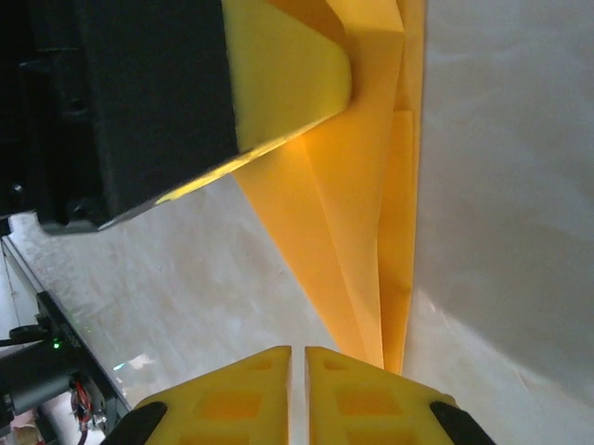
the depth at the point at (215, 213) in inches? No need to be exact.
7 inches
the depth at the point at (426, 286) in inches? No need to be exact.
4 inches
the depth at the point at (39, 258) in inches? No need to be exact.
17 inches
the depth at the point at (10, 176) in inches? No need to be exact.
3 inches
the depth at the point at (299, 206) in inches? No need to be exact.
5 inches
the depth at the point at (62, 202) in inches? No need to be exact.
4 inches
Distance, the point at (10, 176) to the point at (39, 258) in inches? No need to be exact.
17 inches
